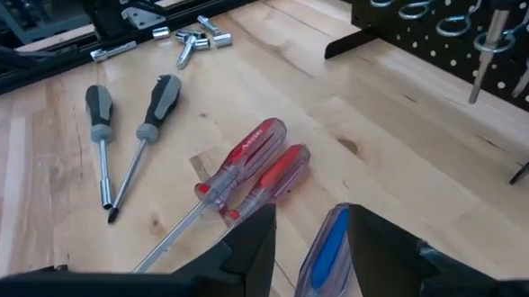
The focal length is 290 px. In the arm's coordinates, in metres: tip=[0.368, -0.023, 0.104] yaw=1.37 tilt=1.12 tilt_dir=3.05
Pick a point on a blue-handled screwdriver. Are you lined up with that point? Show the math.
Blue-handled screwdriver: at (325, 252)
Where the gripper would land, going straight down: (333, 293)
Gap right in the picture ≈ -0.002 m
Gap up in the picture ≈ 0.024 m
Picture right, in the arm's axes = (cos(yaw), sin(yaw)) = (cos(1.37), sin(1.37)) = (0.199, 0.980)
Picture up, in the arm's axes = (-sin(yaw), cos(yaw)) = (-0.980, 0.199)
Move = gap right * picture right + gap up * picture up = -0.002 * (0.199, 0.980) + 0.024 * (-0.980, 0.199) = (-0.024, 0.003) m
New position = tip + move = (0.368, -0.023) + (-0.024, 0.003) = (0.344, -0.020) m
Distance to move = sqrt((-0.024)^2 + 0.003^2) = 0.024 m
Lined up (within 0.02 m)? 0.024 >= 0.02, so no
